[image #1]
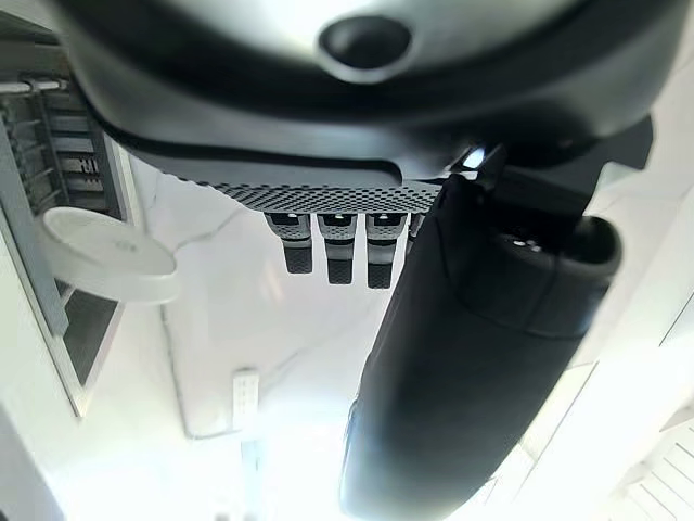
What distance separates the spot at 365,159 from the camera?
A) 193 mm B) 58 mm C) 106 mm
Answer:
B
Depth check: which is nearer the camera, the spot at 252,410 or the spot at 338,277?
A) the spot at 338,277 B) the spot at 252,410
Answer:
A
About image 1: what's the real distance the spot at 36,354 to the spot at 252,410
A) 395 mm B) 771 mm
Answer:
B
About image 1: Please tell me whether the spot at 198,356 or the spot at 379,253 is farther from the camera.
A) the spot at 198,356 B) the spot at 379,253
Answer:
A
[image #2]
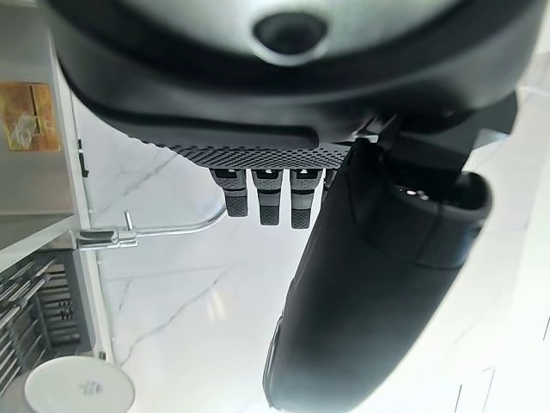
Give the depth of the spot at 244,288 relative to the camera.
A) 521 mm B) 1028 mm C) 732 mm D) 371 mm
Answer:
C
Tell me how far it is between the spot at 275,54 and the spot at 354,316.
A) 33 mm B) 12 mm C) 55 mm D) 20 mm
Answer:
C
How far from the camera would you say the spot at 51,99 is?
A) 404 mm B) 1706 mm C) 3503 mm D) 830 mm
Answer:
A
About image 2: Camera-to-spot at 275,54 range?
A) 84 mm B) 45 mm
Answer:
B
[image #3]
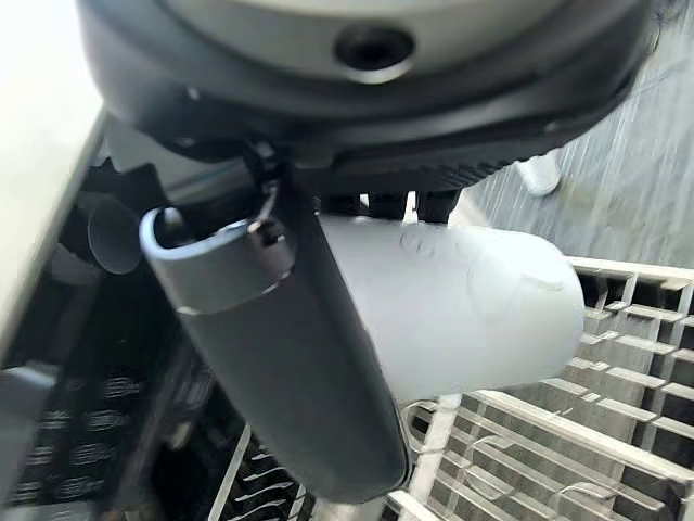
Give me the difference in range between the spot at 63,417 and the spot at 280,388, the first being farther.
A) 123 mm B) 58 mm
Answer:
A
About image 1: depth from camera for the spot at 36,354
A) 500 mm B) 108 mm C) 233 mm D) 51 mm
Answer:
C
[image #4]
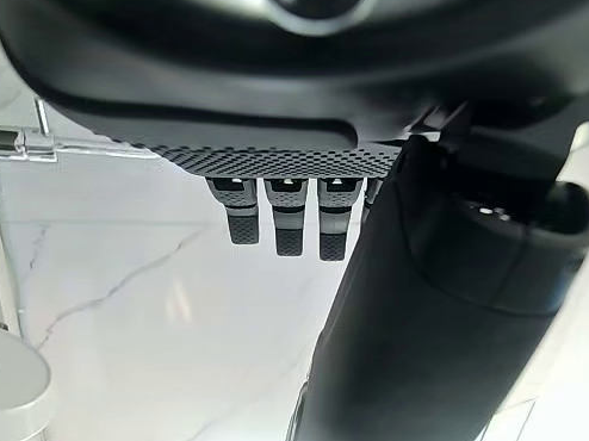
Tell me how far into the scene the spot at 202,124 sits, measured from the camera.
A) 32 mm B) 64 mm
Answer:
B
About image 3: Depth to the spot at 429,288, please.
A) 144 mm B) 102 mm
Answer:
B
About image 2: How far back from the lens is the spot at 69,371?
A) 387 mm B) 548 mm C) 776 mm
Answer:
A
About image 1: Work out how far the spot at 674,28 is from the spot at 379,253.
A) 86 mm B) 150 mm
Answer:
B
